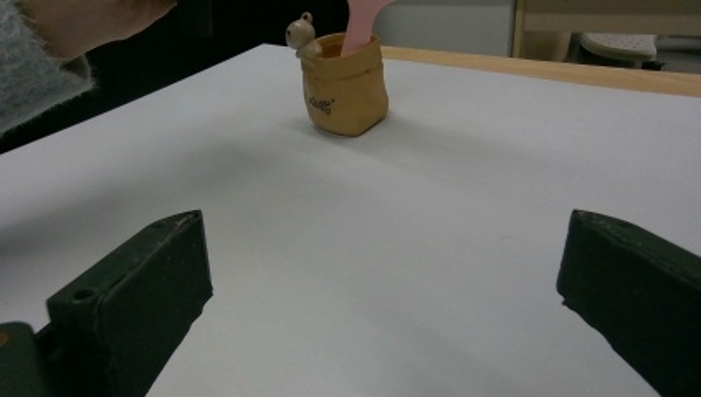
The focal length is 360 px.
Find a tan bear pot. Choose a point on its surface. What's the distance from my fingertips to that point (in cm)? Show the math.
Where the fingertips would meet: pixel (378, 219), depth ≈ 11.2 cm
Tan bear pot: pixel (346, 100), depth ≈ 32.3 cm
Forward = object depth - fingertip depth = 32.3 - 11.2 = 21.1 cm
Right of the fingertips ≈ -1.2 cm
Down from the fingertips ≈ -9.5 cm
Straight-line distance = √(forward² + right² + down²) = √(21.1² + (-1.2)² + (-9.5)²) = 23.2 cm
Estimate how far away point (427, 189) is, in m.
0.264
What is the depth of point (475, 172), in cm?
26.8
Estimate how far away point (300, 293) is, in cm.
21.2
